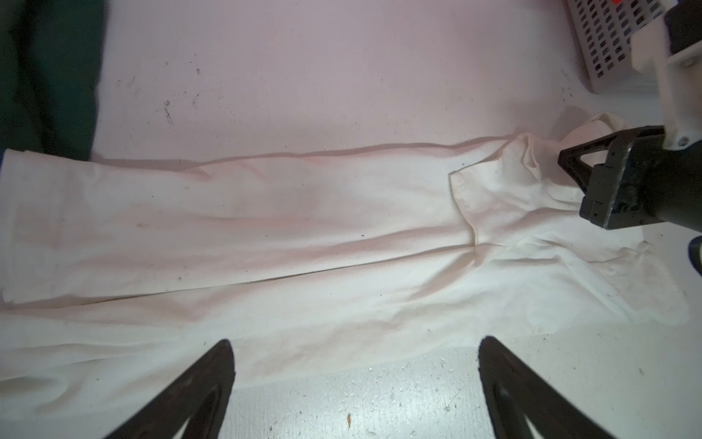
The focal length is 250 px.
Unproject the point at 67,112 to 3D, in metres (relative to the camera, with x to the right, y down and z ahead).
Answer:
(-0.243, -0.082, 0.208)

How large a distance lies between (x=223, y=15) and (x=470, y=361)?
42.5 centimetres

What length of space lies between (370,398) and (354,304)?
7.8 centimetres

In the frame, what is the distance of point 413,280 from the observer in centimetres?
24.8

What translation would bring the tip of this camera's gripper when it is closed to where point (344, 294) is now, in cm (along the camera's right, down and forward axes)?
(-0.7, 1.9, 13.9)

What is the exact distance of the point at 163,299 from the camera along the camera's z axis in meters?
0.206

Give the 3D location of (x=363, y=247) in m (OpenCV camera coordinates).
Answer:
(0.010, 0.030, 0.245)

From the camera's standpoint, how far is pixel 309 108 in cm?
26.3

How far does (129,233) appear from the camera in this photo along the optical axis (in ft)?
0.687

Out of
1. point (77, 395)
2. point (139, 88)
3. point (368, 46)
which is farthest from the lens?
point (368, 46)

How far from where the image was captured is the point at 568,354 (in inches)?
10.47

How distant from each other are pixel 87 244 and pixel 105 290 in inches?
1.55

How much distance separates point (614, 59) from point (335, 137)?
36.1 centimetres

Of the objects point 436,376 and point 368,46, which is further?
point 368,46

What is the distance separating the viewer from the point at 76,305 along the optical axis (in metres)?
0.194

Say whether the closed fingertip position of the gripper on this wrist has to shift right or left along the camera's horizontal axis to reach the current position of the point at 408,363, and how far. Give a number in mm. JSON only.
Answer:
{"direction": "right", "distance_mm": 54}

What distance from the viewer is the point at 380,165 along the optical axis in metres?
0.264

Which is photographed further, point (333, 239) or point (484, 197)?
point (484, 197)

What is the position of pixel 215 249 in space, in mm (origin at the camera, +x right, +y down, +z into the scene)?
(-123, 28, 220)

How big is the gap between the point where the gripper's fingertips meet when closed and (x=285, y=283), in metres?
0.145

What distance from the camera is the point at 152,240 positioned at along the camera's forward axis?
0.212 metres

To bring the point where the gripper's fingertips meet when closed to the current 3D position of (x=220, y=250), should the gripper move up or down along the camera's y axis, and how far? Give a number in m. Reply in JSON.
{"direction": "up", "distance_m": 0.022}

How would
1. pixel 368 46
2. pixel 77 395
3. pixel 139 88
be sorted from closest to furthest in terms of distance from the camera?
pixel 77 395, pixel 139 88, pixel 368 46

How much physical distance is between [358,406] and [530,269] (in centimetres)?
22.8

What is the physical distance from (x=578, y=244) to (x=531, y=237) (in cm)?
6.6

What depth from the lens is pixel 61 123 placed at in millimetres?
206
